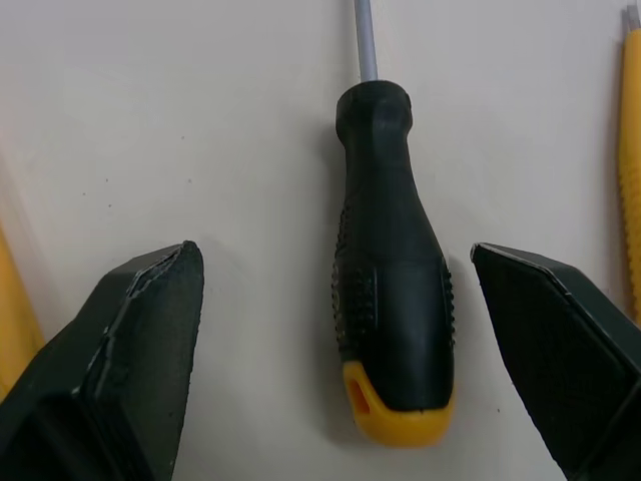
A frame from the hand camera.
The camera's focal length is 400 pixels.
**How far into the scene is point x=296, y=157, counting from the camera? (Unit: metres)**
about 0.12m

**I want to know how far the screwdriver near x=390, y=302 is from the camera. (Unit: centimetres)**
about 8cm

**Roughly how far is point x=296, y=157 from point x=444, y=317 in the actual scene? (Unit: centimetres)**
about 6cm

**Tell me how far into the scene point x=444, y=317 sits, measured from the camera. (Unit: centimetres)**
about 8cm

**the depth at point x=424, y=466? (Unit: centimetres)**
about 9cm

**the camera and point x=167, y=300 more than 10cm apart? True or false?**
false

